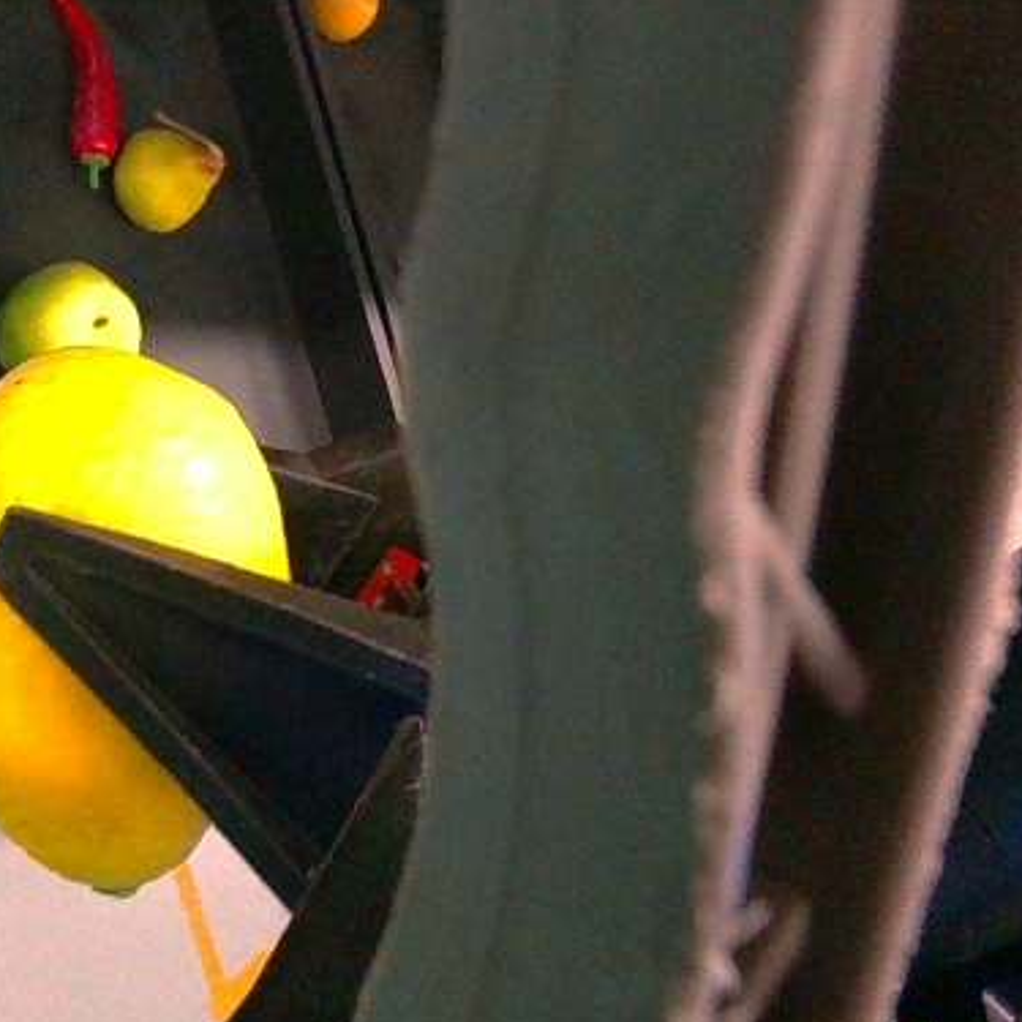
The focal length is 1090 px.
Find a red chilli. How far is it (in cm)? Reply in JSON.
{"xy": [83, 66], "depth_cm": 75.4}
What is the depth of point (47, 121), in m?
0.736
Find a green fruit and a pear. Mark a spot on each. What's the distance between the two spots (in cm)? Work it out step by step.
Green fruit: pixel (64, 312), depth ~ 62.4 cm
Pear: pixel (164, 173), depth ~ 75.8 cm
Difference in the image plane ~ 12.8 cm
Depth difference = 75.8 - 62.4 = 13.4 cm
Total distance = sqrt(difference in the image plane**2 + depth difference**2) = sqrt(12.8**2 + 13.4**2) = 18.5 cm
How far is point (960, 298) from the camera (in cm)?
6.2
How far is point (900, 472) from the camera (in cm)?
6.5
